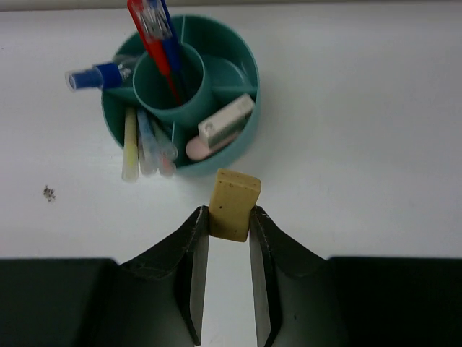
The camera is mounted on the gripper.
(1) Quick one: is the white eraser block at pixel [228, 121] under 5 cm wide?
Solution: yes
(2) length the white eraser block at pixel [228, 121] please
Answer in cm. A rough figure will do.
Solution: around 6 cm
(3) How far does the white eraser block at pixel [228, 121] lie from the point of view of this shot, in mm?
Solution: around 250 mm
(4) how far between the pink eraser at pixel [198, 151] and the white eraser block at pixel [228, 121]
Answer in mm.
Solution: around 41 mm
